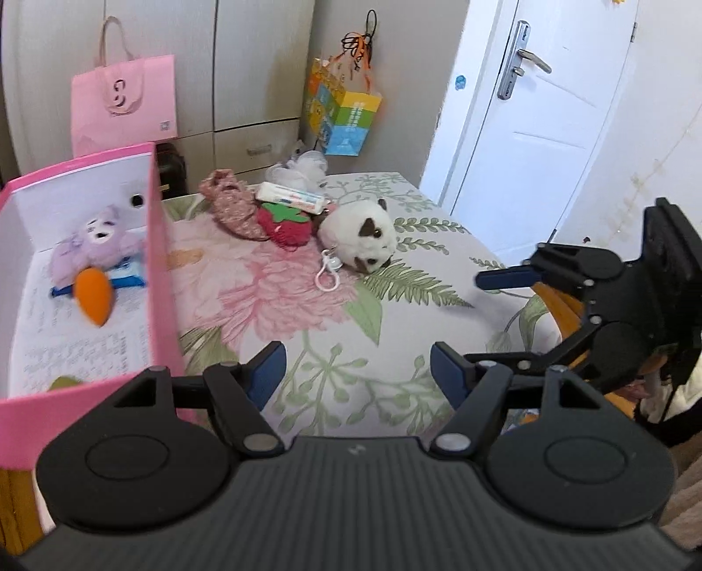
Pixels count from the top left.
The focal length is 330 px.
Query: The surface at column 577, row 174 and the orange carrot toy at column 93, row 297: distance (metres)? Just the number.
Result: 1.569
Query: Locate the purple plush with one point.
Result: column 99, row 246
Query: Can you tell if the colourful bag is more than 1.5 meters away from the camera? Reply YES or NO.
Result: NO
